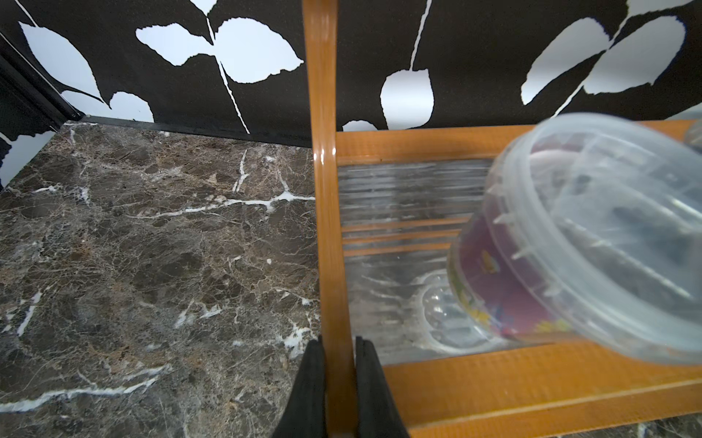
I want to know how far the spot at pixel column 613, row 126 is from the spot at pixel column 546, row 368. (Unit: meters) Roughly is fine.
0.09 meters
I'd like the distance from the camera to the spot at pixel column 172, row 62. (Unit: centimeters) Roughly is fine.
32 centimeters
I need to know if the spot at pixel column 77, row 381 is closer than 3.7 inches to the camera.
nope
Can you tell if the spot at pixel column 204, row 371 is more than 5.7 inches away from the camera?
yep
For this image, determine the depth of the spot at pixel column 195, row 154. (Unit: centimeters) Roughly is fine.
35 centimeters
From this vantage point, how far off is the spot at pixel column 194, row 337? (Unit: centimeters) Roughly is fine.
24 centimeters
